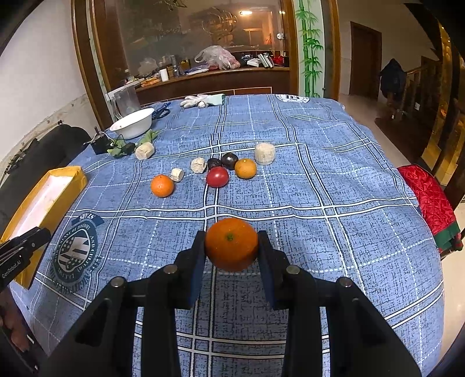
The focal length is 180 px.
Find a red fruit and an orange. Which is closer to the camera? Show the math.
Red fruit: pixel (217, 176), depth ≈ 24.9 cm
Orange: pixel (232, 246), depth ≈ 9.6 cm
Compare the depths: 9.6 < 24.9
Closer to the camera: orange
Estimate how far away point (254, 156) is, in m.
0.306
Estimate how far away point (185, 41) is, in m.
0.798
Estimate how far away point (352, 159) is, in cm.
25.7
